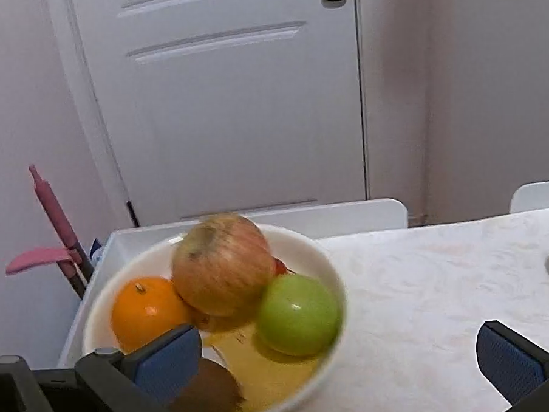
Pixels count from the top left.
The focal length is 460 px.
direction to move the green apple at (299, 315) to reach the pale floral cloth at (407, 386), left or right: right
The bowl at (299, 252), as compared with the pale floral cloth at (407, 386), is found further to the left in the image.
In this shot, the vertical image direction of the green apple with respect to the bowl at (299, 252) is down.
